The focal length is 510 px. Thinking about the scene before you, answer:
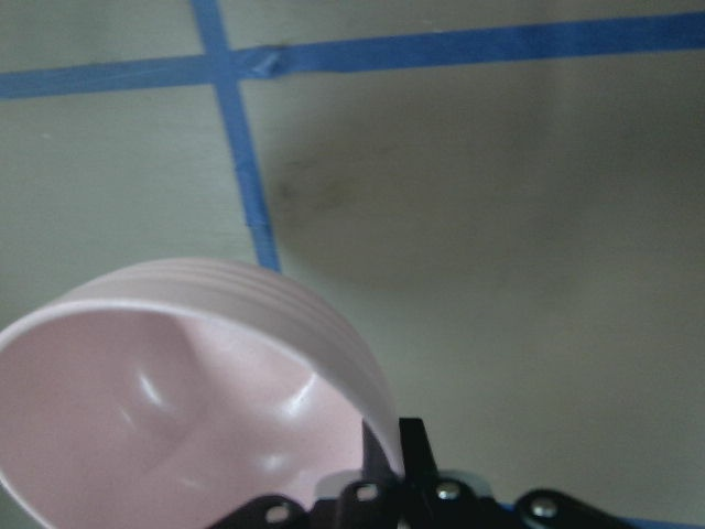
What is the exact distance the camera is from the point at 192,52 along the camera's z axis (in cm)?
17.7

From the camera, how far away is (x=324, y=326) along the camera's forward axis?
123 mm

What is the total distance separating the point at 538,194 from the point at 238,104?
111 millimetres

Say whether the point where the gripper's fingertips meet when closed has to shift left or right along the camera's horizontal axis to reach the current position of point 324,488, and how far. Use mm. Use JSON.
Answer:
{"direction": "left", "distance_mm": 19}

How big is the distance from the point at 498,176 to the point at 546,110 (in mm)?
26

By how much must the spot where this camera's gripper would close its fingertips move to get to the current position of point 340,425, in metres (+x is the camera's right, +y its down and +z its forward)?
(-0.017, -0.003, 0.016)

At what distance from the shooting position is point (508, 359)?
8.68 inches

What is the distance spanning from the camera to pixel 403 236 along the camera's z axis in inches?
7.83

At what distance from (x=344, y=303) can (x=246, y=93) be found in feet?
0.311

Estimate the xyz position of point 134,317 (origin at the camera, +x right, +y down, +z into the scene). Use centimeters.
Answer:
(-7.1, 1.7, 16.5)

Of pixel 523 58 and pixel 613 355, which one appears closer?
pixel 523 58

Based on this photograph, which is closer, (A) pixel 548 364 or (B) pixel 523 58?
(B) pixel 523 58

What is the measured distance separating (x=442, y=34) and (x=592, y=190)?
0.237ft

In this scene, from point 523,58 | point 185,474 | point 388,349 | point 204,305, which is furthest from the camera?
point 388,349

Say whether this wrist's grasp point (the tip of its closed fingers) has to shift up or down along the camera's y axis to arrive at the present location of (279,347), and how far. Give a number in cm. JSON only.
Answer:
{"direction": "up", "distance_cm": 4.1}

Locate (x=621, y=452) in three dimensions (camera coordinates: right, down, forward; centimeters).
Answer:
(12.5, 8.7, 23.7)

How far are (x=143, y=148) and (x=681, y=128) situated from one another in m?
0.190

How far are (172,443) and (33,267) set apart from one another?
133mm

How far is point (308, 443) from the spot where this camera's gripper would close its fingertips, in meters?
0.039

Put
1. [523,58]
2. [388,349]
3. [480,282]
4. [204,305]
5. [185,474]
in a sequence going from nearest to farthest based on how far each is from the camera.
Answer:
[204,305] → [523,58] → [185,474] → [480,282] → [388,349]

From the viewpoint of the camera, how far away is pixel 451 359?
22.7cm

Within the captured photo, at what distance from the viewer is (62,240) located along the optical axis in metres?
0.238

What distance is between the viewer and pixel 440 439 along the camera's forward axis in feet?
0.844

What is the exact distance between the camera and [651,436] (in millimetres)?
228

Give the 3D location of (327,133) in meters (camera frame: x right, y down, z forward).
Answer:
(-0.009, -0.047, 0.183)

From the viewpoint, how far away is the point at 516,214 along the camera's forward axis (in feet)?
0.605

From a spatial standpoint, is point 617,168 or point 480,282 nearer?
point 617,168
